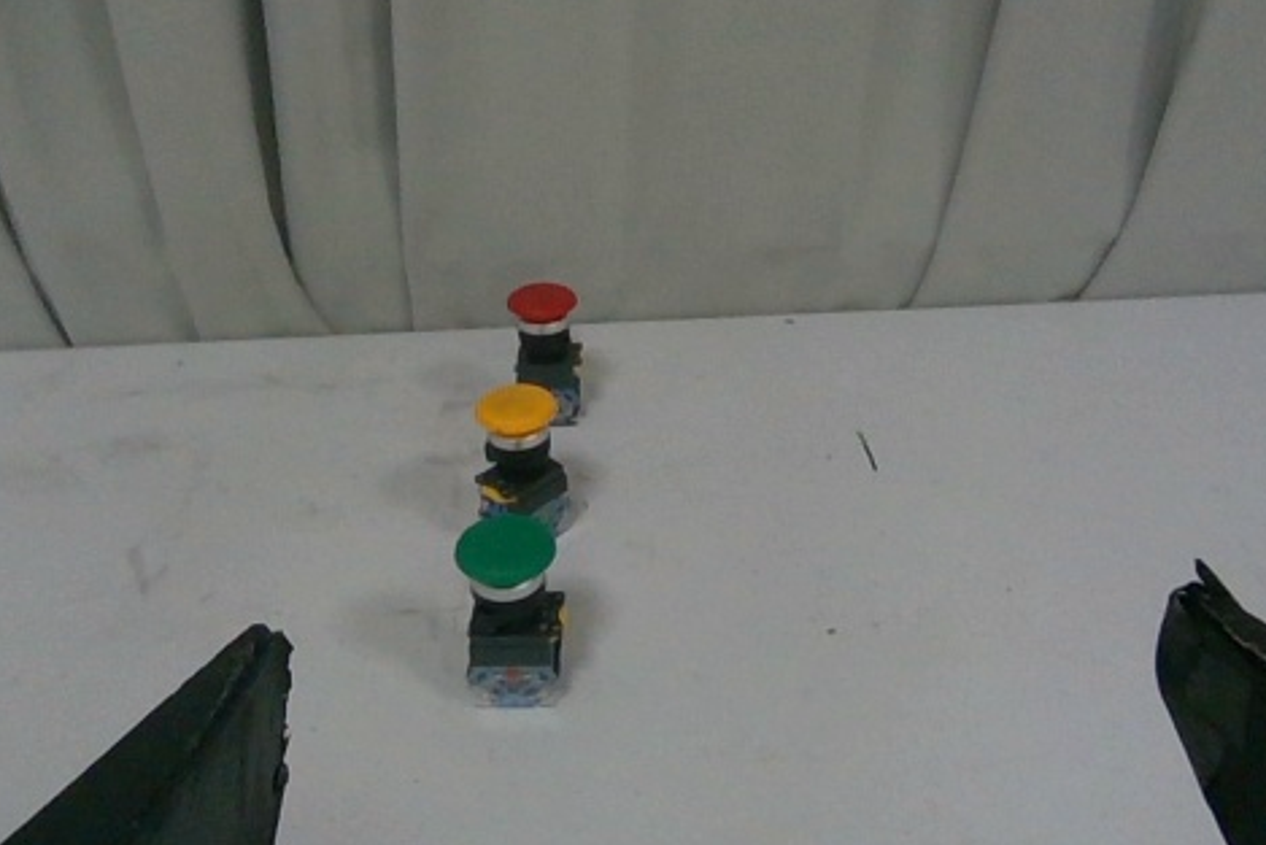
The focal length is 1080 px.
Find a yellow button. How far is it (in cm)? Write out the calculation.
Position in the image: (519, 409)
Edge pixels: (476, 411), (554, 411)
Size in pixels = 554 - 476 = 78 px
Physical size ≈ 3.6 cm
Depth = focal length × physical size / size in pixels = 1080 × 3.6 / 78 = 49.8 cm
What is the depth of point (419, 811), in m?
0.395
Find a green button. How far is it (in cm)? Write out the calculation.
Position in the image: (506, 549)
Edge pixels: (457, 552), (554, 552)
Size in pixels = 554 - 457 = 97 px
Physical size ≈ 3.6 cm
Depth = focal length × physical size / size in pixels = 1080 × 3.6 / 97 = 40.1 cm
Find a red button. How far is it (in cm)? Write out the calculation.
Position in the image: (543, 301)
Edge pixels: (508, 302), (576, 302)
Size in pixels = 576 - 508 = 68 px
Physical size ≈ 3.7 cm
Depth = focal length × physical size / size in pixels = 1080 × 3.7 / 68 = 58.8 cm
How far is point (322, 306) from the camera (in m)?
0.698
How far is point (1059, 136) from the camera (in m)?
0.639
